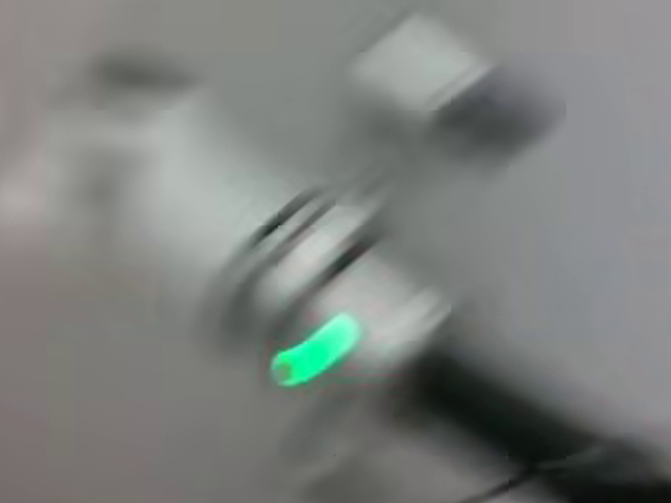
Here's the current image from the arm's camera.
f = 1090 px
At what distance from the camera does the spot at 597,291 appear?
about 928 mm
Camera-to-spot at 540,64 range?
about 957 mm
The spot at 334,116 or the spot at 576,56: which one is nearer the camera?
the spot at 576,56
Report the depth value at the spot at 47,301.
about 995 mm
